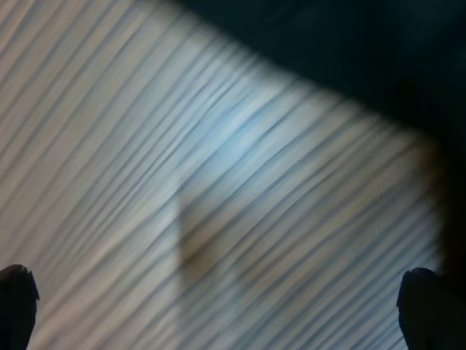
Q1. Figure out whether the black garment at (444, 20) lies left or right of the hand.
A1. right

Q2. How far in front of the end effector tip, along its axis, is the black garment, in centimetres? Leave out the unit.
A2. 9.3

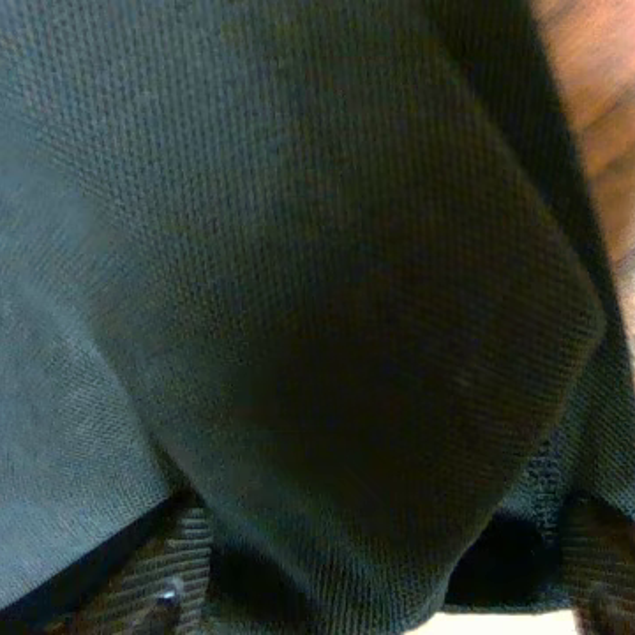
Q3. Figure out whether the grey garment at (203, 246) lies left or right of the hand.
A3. left

